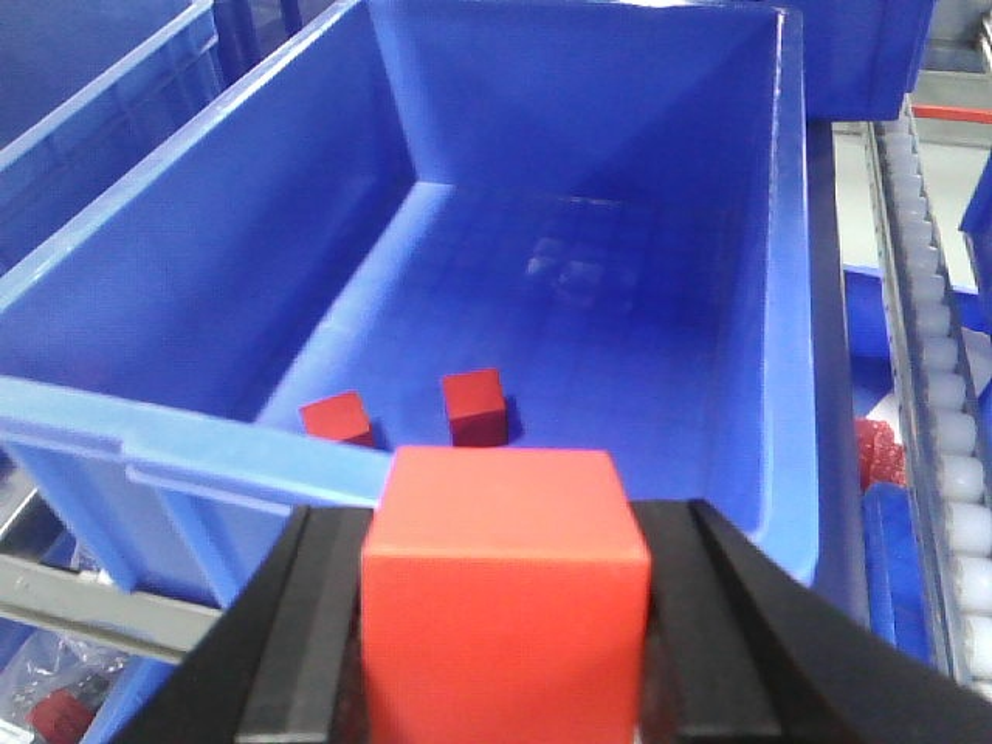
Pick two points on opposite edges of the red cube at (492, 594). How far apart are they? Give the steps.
Real span ≈ 3.2 cm
Edges: (361, 594), (650, 594)
Apparent span = 650 - 361 = 289 px
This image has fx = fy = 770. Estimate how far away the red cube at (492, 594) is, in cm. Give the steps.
Distance = focal length × real span / apparent span = 770 × 3.2 / 289 = 8.5 cm
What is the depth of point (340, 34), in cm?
60.2
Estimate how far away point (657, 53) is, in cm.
60.4
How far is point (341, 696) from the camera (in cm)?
7.3
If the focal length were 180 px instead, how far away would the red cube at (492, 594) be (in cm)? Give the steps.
Distance = focal length × real span / apparent span = 180 × 3.2 / 289 = 2.0 cm
